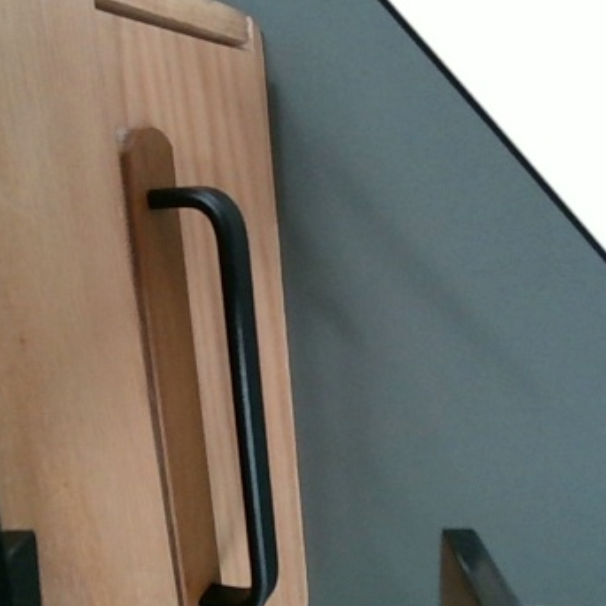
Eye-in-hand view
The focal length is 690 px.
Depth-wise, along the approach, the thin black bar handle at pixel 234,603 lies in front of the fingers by 10.6 centimeters.
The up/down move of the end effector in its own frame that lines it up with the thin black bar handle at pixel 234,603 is 7.8 centimeters down.
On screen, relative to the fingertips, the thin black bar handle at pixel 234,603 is lower.
